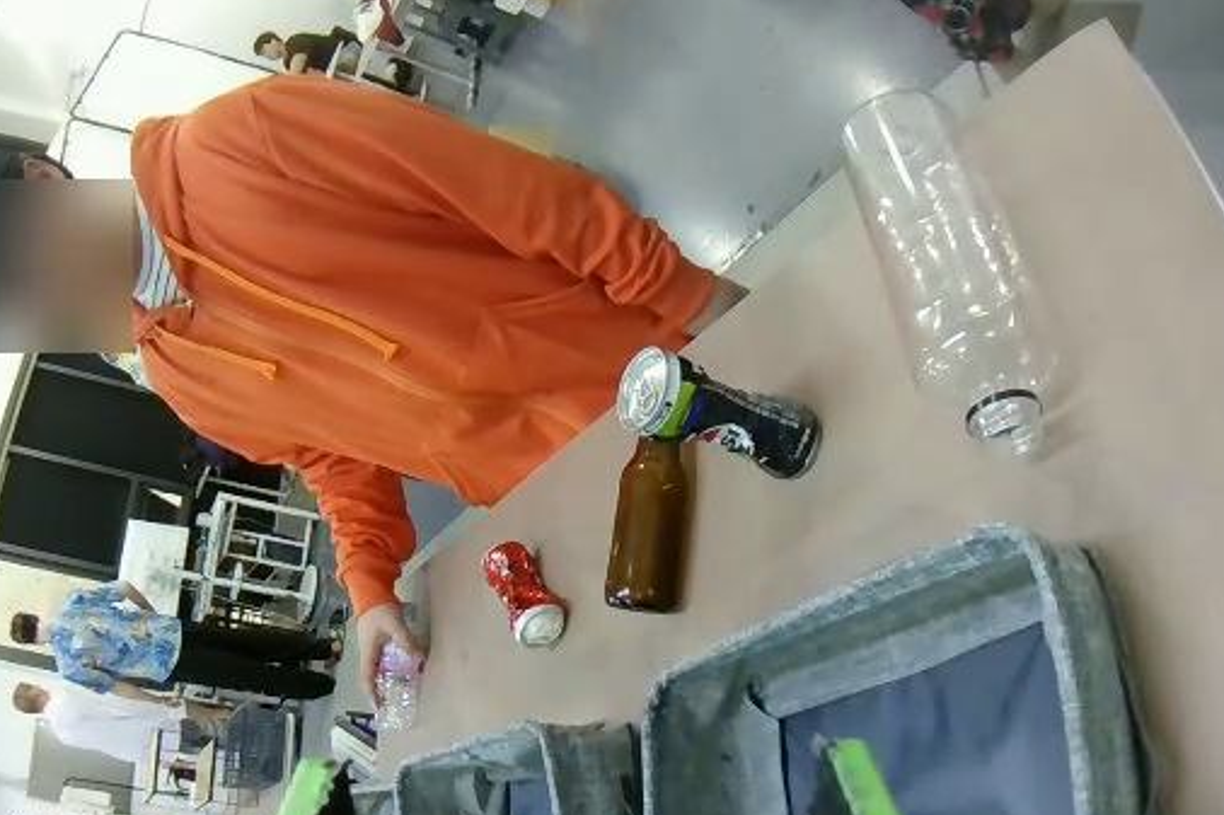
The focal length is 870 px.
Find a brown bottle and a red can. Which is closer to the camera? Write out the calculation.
Brown bottle: pixel (654, 487), depth ~ 67.4 cm
Red can: pixel (535, 615), depth ~ 81.3 cm
Comparison: 67.4 < 81.3
Closer to the camera: brown bottle
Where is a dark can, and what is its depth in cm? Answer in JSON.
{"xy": [671, 402], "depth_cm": 51.7}
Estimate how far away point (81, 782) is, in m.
5.265
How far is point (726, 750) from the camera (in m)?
0.546
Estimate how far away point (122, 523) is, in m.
5.778
